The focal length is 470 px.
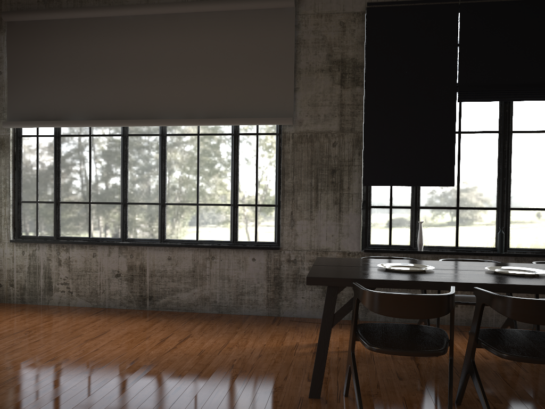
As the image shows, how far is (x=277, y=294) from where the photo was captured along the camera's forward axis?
6.79 metres

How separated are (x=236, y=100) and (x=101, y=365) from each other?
3.96 metres

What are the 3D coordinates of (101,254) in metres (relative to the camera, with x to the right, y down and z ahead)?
(-2.60, 0.53, 7.17)

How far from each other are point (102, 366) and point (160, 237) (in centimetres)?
276

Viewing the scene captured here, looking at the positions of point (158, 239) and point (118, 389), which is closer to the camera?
point (118, 389)

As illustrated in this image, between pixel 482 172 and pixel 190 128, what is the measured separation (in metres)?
4.20

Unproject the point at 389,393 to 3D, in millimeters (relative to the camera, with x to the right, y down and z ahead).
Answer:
(999, 1477, 4017)

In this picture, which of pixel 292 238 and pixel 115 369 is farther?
pixel 292 238

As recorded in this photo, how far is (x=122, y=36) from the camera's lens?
275 inches

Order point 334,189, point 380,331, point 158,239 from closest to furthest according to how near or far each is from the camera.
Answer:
point 380,331 → point 334,189 → point 158,239

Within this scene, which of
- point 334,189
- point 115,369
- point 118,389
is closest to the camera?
point 118,389

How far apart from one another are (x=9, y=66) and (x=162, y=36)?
250 centimetres

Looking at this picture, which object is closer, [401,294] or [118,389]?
[401,294]

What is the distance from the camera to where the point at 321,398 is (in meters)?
3.90

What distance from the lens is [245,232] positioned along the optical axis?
6.94 meters

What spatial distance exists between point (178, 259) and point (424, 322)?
3.59m

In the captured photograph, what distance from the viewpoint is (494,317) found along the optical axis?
6350 mm

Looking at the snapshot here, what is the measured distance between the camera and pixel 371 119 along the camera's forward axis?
6550 millimetres

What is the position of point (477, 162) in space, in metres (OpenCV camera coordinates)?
(2.79, -0.78, 6.44)

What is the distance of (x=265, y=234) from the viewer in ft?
22.6

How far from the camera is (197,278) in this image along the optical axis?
6.96 meters

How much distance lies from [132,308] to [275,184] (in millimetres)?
2852

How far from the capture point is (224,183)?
6968mm
